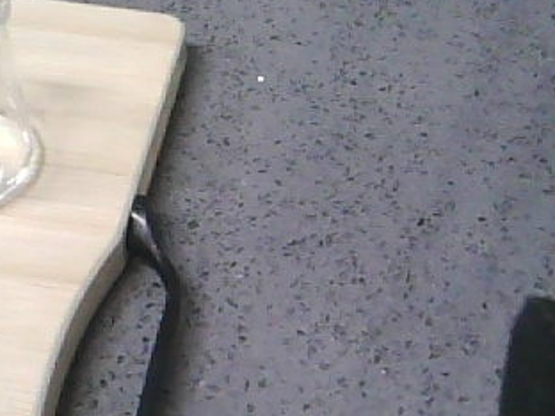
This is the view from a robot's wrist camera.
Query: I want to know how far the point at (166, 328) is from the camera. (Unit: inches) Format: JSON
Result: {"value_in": 9.6}
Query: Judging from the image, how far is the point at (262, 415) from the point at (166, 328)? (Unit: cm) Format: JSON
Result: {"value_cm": 3.5}
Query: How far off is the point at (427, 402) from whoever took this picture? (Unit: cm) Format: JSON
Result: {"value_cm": 24.4}
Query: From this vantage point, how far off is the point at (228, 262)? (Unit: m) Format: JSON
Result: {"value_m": 0.269}
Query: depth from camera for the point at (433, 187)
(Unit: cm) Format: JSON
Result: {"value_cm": 29.1}
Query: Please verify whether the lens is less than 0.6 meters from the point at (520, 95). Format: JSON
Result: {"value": true}
